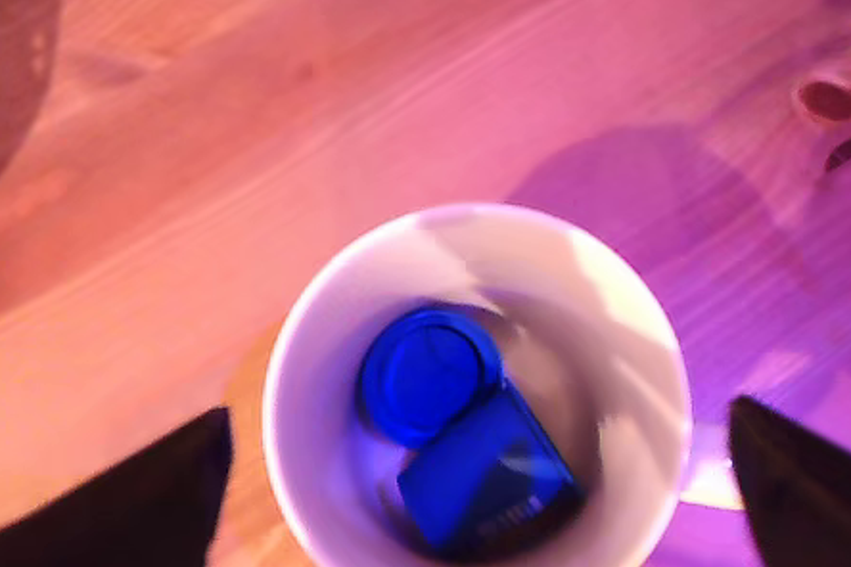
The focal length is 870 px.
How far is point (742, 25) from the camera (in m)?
0.279
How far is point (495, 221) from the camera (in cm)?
18.0
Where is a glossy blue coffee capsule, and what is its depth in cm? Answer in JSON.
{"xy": [432, 364], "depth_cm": 21.8}
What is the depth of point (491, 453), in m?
0.205
